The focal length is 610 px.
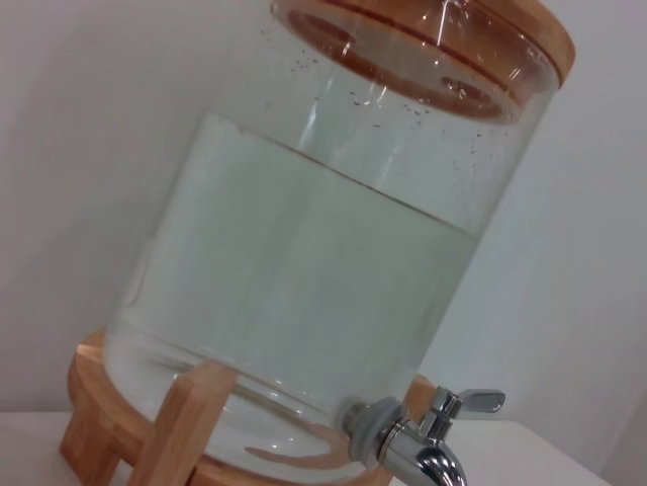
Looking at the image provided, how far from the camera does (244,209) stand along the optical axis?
0.810 ft

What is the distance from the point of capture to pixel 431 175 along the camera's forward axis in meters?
0.242

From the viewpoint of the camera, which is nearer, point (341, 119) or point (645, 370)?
point (341, 119)

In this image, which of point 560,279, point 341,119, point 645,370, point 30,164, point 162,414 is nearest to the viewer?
point 162,414

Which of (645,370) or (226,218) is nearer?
(226,218)

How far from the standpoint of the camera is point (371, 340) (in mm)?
261

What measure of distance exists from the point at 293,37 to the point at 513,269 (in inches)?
20.11

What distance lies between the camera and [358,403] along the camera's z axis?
0.269 meters

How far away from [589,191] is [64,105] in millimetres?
582

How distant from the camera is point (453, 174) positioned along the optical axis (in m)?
0.246

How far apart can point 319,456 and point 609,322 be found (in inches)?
28.28

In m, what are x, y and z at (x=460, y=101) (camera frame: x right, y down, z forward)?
(0.057, -0.057, 0.244)

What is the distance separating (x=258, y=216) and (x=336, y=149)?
4.1cm

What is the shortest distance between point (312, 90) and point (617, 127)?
56.2 cm

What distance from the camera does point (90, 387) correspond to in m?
0.255

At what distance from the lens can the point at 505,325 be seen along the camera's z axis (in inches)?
28.87

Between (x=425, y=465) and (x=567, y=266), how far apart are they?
0.569 m

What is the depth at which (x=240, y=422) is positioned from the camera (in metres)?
0.271

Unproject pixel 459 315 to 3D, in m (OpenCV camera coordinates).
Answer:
(0.156, 0.076, 0.676)

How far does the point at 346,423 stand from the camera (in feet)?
0.883

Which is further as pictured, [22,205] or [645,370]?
[645,370]

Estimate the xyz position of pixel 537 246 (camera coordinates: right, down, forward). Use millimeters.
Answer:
(249, 0, 701)

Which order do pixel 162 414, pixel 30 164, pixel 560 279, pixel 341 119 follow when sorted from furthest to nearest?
pixel 560 279 → pixel 30 164 → pixel 341 119 → pixel 162 414
